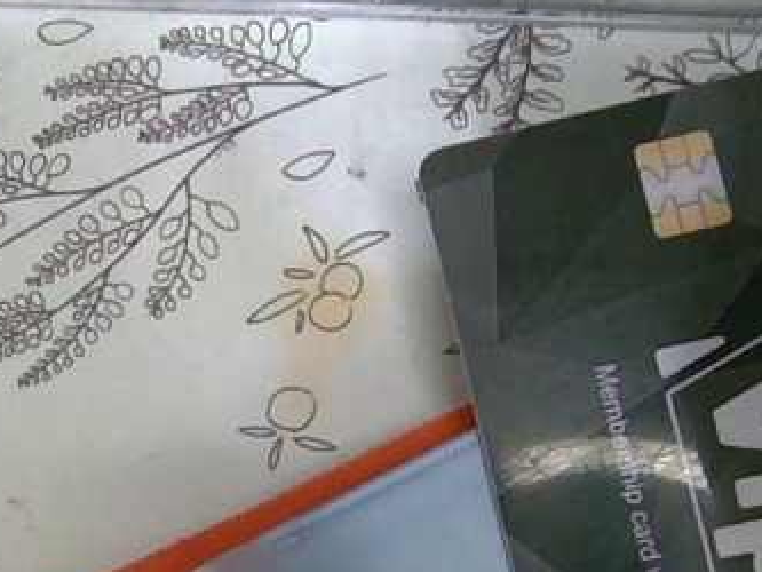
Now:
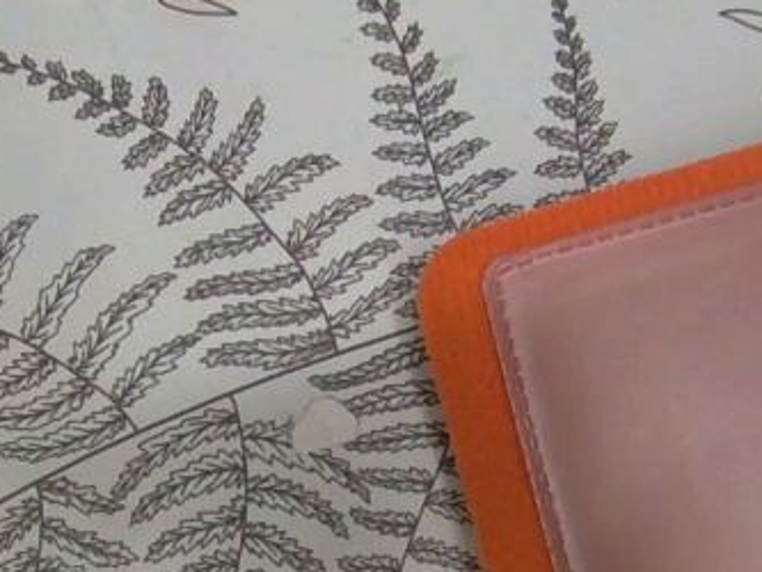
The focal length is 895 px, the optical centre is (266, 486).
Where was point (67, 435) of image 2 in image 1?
out of view
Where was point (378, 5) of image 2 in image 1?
out of view
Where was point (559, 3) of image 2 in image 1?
out of view
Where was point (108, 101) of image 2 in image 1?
out of view
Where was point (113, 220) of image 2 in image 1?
out of view
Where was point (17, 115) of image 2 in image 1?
out of view
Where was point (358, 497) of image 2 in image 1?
out of view
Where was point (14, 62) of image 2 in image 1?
out of view
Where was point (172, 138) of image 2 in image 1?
out of view
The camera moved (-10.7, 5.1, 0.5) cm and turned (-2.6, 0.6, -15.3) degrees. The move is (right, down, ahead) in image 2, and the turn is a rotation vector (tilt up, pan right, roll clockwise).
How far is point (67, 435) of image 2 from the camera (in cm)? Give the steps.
In image 1: out of view, so can't triangulate
Depth by eye ≈ 10.3 cm
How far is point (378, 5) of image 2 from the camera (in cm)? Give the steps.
In image 1: out of view, so can't triangulate
Depth by eye ≈ 10.5 cm
